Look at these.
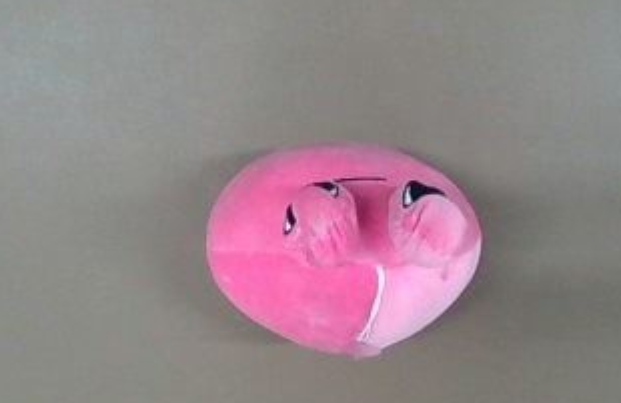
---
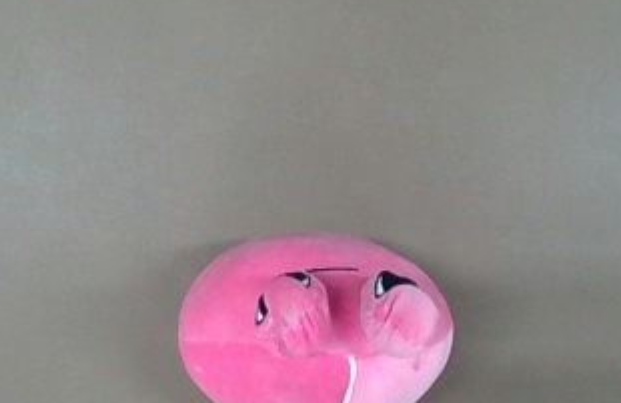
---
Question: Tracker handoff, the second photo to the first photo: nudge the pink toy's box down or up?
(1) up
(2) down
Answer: 1

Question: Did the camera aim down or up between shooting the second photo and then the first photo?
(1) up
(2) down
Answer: 2

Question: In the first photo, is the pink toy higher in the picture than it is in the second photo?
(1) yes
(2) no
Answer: 1

